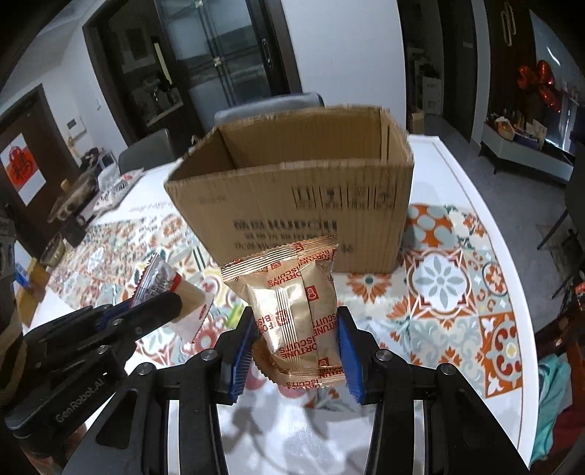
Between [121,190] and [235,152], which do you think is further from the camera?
[121,190]

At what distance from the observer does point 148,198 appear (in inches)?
21.02

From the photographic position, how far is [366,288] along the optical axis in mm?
245

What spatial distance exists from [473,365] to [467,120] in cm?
289.7

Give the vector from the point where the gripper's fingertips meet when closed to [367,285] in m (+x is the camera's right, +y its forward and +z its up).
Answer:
(0.081, 0.118, -0.003)

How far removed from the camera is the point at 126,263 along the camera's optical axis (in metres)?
0.368

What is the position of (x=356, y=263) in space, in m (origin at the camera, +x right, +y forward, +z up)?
(0.065, 0.238, -0.012)

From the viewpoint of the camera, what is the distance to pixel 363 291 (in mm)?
243

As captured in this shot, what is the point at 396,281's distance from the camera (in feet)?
0.794

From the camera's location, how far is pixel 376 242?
0.203 metres

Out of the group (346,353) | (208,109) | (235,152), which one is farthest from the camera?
(208,109)

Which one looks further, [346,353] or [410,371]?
[346,353]

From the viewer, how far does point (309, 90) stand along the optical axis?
1023mm

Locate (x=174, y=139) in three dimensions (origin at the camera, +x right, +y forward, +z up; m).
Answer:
(-1.293, 1.939, 1.206)

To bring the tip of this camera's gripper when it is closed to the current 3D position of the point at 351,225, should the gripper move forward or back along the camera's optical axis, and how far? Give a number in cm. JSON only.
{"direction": "forward", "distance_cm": 6.3}

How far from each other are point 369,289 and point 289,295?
172 mm

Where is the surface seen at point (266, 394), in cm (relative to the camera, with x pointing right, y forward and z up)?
(-2.9, 19.0, -14.2)

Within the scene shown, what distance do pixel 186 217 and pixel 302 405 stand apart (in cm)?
22.7

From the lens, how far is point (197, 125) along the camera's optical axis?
4.545 feet

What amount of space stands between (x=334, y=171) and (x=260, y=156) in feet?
0.631

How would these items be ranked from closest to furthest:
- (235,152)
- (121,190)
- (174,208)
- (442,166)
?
(235,152)
(442,166)
(174,208)
(121,190)

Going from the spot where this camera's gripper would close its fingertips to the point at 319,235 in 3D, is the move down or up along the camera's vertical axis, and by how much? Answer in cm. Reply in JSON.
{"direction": "up", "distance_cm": 5.2}

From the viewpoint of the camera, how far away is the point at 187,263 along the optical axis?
328mm

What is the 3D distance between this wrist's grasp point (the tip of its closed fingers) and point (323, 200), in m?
0.091

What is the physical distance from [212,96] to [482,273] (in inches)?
65.70

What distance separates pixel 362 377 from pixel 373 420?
5.99 inches
